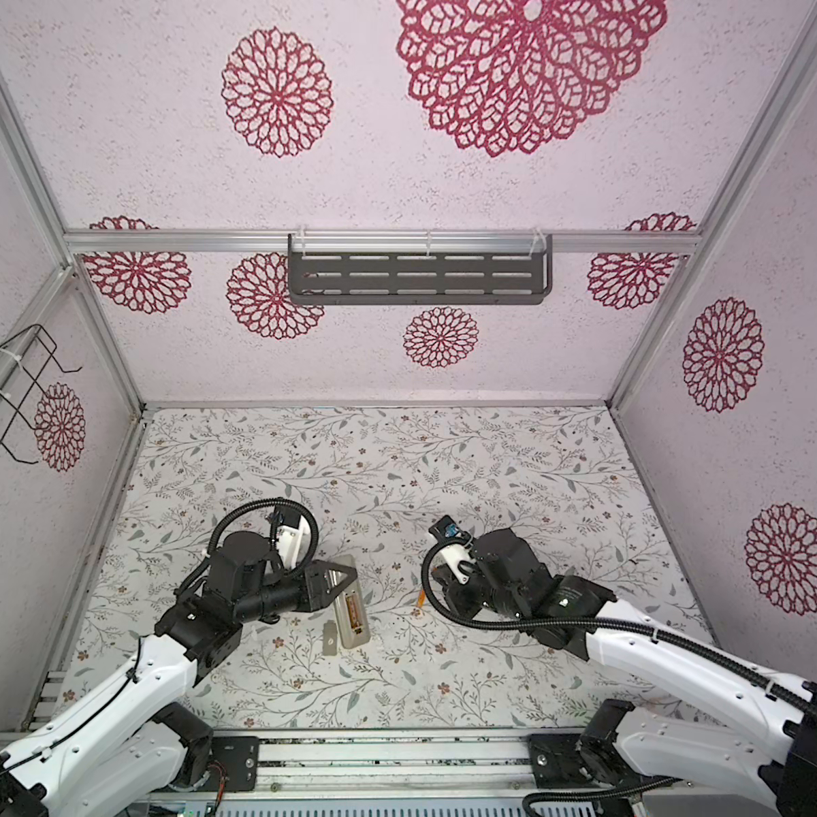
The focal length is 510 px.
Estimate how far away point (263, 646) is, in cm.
86.9
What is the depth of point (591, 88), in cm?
78.1
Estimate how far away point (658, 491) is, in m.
1.14
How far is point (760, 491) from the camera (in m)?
0.85
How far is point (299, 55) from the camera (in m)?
0.74
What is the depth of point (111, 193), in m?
0.89
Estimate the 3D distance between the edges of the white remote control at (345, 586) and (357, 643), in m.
0.08
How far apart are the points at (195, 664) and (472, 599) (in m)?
0.37
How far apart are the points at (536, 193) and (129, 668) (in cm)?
95.5
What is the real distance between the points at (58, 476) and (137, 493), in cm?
15.7
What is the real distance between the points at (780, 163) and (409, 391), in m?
0.77
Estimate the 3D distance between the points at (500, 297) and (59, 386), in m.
0.85
